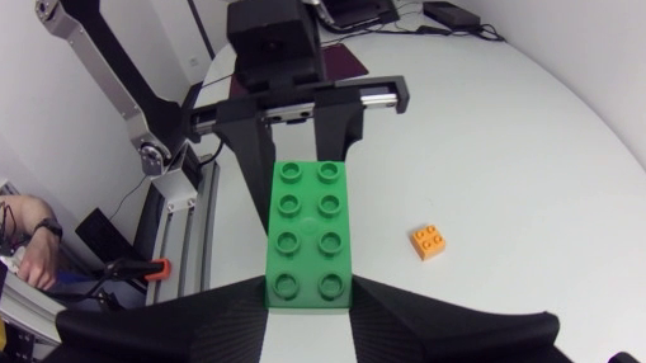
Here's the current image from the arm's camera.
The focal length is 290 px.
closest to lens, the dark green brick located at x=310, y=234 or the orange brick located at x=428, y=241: The dark green brick.
